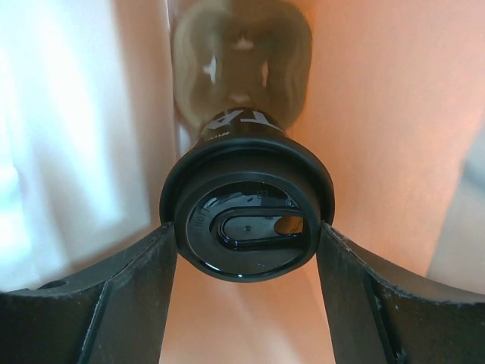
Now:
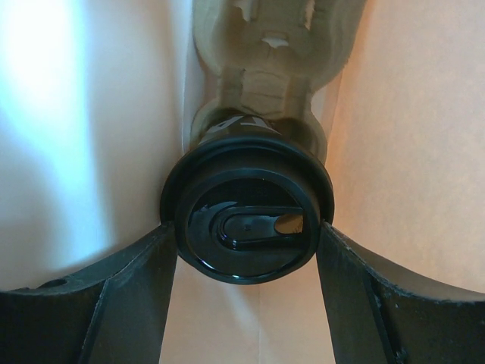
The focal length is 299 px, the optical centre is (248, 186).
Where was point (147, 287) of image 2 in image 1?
on the gripper
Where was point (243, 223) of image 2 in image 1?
moved
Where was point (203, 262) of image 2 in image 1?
moved
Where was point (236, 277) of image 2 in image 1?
moved
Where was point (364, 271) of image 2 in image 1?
on the gripper
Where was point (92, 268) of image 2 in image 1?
on the gripper
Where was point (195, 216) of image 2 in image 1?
moved
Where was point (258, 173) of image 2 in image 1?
moved
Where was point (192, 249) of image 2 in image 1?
moved
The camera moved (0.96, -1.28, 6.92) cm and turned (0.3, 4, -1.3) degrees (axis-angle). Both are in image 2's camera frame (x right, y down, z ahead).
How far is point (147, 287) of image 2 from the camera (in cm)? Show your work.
Same point in image 1: it moves with the camera, so can't triangulate
Estimated depth ≈ 9.3 cm
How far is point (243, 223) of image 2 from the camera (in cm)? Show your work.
Same point in image 1: it moved, so can't triangulate
Estimated depth ≈ 13.2 cm
